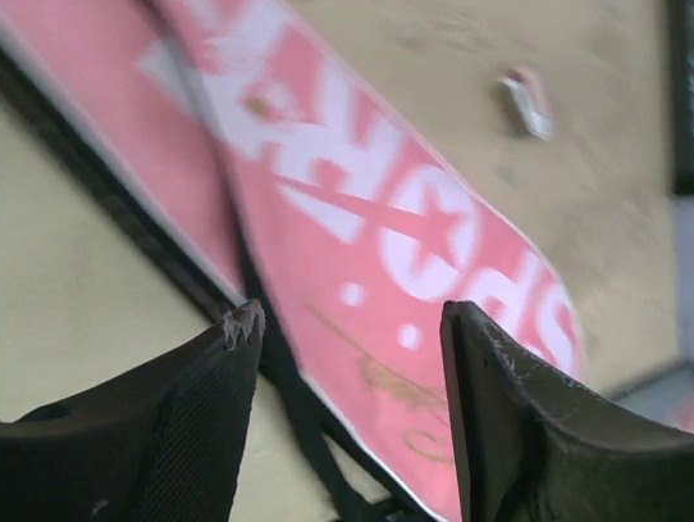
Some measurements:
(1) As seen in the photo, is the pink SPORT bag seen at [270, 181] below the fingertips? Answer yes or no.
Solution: No.
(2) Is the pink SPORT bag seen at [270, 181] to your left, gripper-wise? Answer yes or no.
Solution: yes
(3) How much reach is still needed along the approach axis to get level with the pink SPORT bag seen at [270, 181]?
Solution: 16.0 cm or so.
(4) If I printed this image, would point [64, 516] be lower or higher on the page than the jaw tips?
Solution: In the image, point [64, 516] appears lower than the jaw tips.
